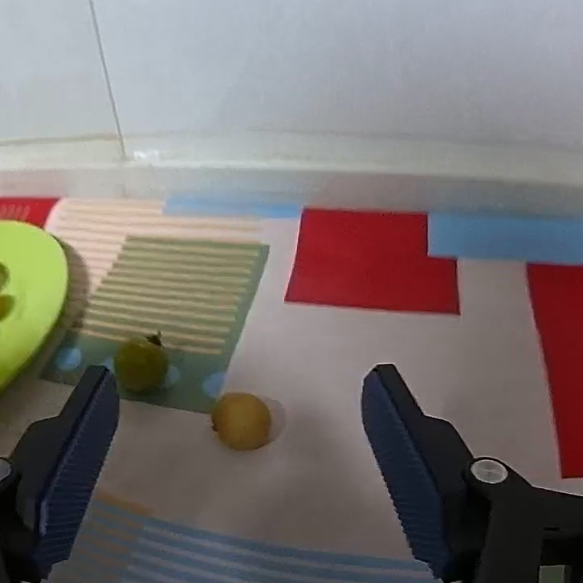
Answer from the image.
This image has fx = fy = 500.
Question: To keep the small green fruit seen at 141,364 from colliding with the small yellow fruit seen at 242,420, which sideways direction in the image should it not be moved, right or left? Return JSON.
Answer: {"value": "right"}

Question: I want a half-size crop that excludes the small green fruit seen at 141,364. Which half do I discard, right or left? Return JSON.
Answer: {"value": "left"}

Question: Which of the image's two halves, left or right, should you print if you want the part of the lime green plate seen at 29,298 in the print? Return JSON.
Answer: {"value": "left"}

